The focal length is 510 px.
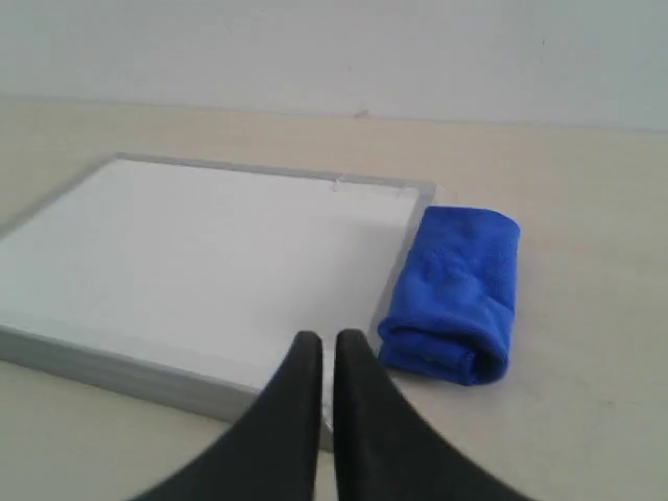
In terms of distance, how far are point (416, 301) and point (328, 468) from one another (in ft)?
0.38

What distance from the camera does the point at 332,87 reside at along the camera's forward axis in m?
0.68

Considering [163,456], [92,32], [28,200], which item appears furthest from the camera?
[92,32]

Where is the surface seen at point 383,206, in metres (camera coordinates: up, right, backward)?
(0.024, 0.050, -0.508)

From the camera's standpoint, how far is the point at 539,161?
0.55 metres

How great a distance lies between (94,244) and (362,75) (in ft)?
1.23

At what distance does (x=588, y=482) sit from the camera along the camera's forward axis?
0.27 metres

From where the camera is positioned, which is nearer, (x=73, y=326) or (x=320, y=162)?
(x=73, y=326)

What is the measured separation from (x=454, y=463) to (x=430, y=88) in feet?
2.02

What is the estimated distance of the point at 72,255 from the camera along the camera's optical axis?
18.95 inches

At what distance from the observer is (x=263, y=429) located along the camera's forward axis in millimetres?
74

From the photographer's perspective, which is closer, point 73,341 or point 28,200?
point 73,341

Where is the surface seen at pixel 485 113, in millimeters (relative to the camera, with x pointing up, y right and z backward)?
(143, 187, -632)

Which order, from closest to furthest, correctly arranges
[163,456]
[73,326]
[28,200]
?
[163,456]
[73,326]
[28,200]

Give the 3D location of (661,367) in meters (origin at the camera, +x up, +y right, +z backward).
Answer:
(-0.086, 0.206, -0.325)

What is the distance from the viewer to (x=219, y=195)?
55.5 cm

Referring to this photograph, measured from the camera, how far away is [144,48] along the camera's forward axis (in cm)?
74.3

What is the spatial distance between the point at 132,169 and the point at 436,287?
427 mm

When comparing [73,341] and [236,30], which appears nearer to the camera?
[73,341]

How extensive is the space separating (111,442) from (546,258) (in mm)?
343

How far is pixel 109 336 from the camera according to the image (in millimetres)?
387

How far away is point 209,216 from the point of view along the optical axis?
520mm

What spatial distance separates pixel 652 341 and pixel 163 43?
0.68 meters
